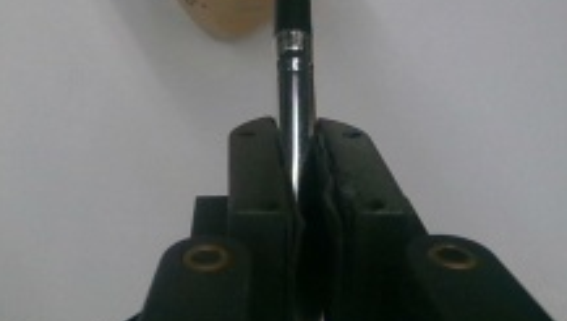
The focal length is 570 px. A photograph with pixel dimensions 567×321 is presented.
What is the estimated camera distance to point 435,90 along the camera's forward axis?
34.8cm

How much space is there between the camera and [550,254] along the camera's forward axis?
0.363 metres

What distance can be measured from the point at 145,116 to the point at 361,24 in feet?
0.455

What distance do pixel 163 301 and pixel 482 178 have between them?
0.320 meters

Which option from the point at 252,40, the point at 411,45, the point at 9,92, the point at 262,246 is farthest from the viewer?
the point at 411,45

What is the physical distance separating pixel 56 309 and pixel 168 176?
0.290ft

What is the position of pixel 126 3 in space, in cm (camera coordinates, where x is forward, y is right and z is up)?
(30.3, -8.6, 8.6)

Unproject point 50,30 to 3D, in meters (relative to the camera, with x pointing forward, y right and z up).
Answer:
(0.292, -0.124, 0.070)

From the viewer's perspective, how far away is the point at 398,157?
1.117 feet

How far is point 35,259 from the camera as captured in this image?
0.285 metres

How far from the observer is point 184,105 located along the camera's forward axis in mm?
309

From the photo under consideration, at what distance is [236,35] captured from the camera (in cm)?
30.2

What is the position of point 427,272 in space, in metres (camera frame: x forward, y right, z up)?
(0.068, 0.017, -0.013)

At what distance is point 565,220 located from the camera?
36.7 centimetres

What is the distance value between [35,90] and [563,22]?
327mm

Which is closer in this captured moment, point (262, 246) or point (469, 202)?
point (262, 246)

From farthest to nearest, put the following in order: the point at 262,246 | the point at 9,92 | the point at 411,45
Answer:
the point at 411,45 > the point at 9,92 > the point at 262,246

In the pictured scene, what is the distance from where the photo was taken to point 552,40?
1.221ft

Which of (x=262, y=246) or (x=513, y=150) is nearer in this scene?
(x=262, y=246)

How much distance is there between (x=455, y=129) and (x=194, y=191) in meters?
0.162

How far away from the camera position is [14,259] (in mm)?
283

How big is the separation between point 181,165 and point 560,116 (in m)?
0.241

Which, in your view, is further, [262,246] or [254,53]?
[254,53]
